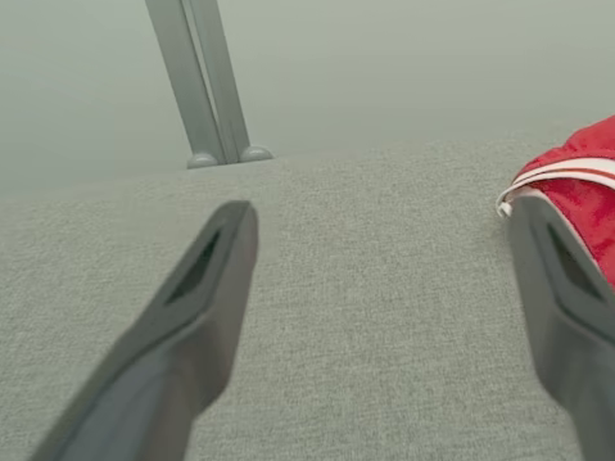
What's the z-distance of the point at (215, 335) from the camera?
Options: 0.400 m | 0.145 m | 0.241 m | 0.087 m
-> 0.087 m
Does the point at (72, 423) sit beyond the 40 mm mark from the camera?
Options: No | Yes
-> Yes
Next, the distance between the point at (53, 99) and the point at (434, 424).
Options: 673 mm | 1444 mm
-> 673 mm
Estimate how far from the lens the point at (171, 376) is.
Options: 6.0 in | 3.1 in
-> 3.1 in
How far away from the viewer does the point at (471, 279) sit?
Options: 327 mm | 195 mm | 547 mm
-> 327 mm
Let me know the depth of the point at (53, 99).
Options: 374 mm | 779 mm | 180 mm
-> 779 mm
